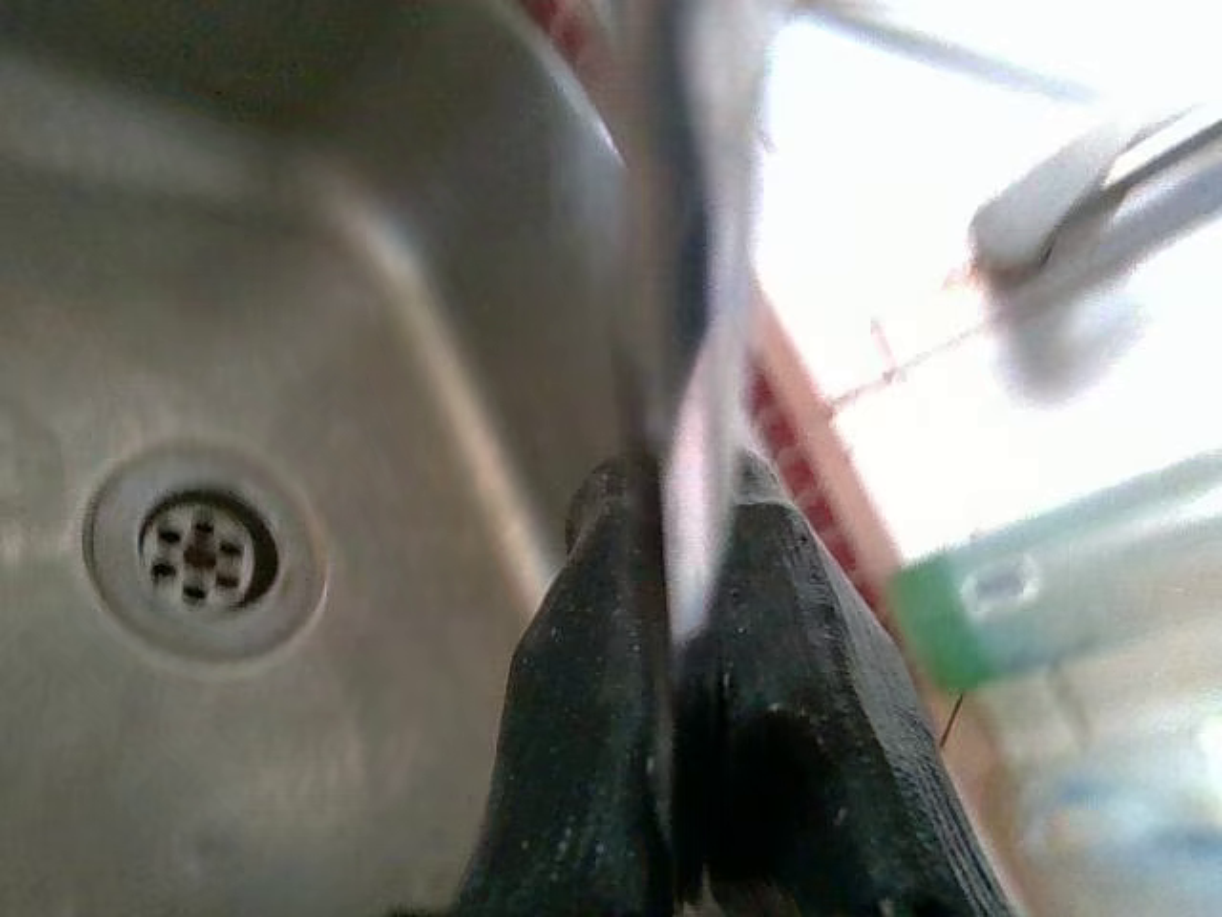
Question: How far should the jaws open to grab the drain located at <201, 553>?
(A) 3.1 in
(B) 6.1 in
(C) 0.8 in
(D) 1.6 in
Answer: (A)

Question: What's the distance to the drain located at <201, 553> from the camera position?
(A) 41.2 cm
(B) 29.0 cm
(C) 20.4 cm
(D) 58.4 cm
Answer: (B)

